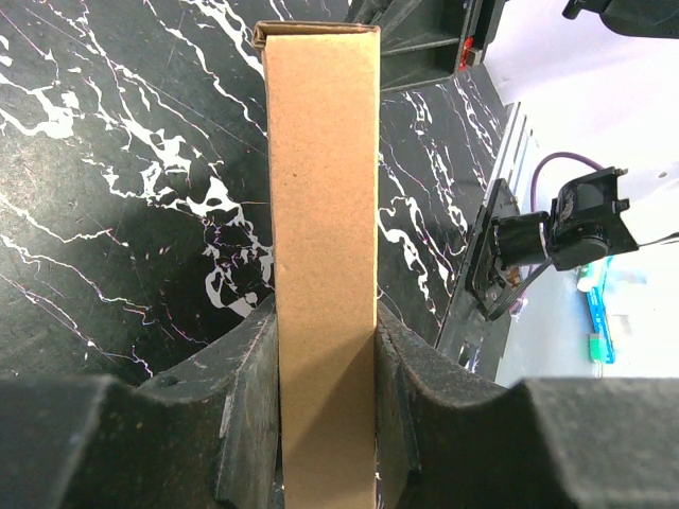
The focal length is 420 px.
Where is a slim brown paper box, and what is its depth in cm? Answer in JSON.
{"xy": [321, 68], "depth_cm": 10.3}
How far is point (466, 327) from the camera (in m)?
0.439
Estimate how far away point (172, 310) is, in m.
0.210
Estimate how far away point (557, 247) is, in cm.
44.4
